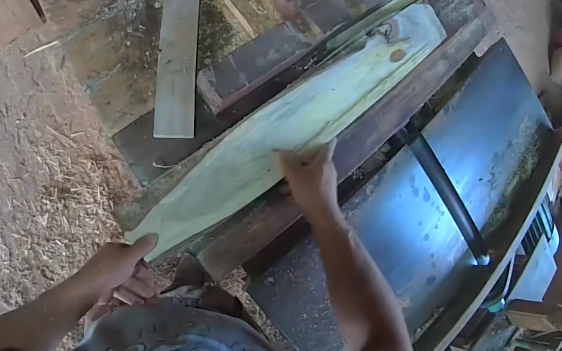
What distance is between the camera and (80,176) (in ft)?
4.11

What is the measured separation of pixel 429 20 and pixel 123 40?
2.238 ft

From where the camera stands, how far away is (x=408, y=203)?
716 millimetres

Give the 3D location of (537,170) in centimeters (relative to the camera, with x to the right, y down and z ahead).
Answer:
(76.9, 2.2, 84.5)

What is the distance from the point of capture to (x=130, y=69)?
0.55 meters

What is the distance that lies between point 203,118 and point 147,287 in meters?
0.30

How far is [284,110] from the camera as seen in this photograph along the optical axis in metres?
0.59

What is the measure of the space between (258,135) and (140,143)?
196 millimetres

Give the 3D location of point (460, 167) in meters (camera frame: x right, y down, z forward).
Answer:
(0.441, -0.006, 0.784)

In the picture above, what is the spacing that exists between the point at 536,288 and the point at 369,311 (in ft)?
3.04

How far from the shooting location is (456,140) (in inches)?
30.65

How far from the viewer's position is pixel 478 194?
79.1 centimetres

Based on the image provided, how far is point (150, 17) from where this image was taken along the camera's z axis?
57.2 cm

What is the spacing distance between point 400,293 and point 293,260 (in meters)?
0.26

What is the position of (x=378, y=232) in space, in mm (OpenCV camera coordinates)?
(197, 119, 686)

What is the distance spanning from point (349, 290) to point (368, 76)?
1.328ft

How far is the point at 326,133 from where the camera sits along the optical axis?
0.62 meters

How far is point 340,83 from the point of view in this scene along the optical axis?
2.065 ft
